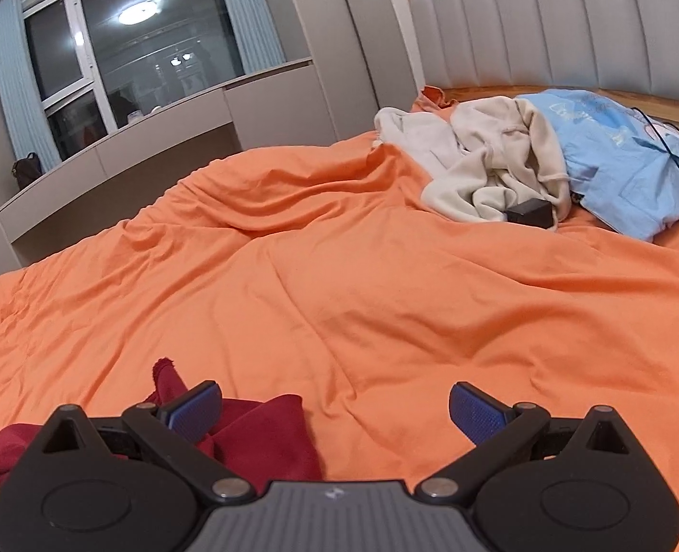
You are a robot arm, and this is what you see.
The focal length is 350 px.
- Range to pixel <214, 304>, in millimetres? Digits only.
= 516
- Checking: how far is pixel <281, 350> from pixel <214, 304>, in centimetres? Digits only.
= 19.0
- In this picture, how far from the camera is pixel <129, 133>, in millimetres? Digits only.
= 1397
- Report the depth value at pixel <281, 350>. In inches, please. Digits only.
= 14.9
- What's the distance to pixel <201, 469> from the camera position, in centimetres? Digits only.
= 5.8
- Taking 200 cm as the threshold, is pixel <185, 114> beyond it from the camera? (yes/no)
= no
